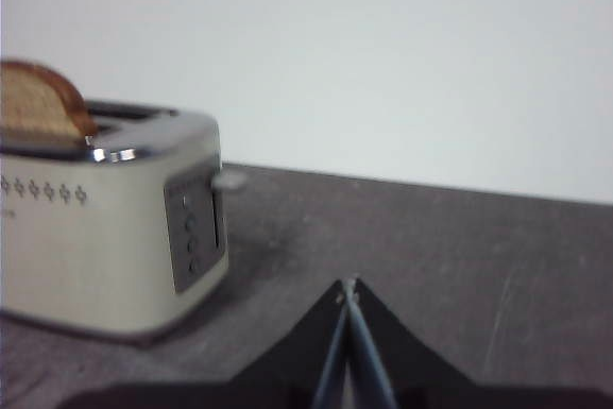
**Question:** In which lateral direction, left or right, does the toaster sit relative to the gripper?
**Answer:** Left.

**Question:** How far forward must the end effector still travel before its fingertips draw even with the toaster?
**Answer:** Approx. 22 cm.

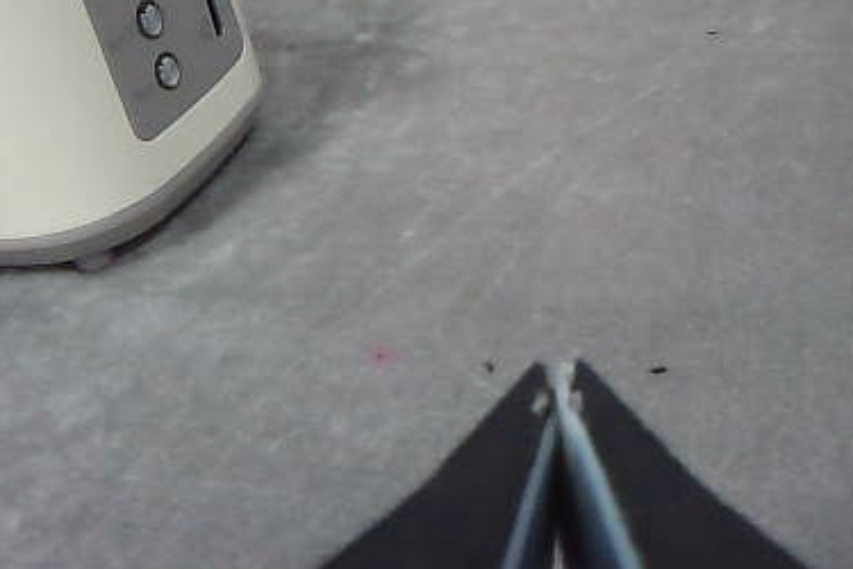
**Question:** In which lateral direction, left or right, does the toaster sit relative to the gripper?
**Answer:** Left.

**Question:** How far forward must the end effector still travel before its fingertips draw even with the toaster?
**Answer:** Approx. 23 cm.

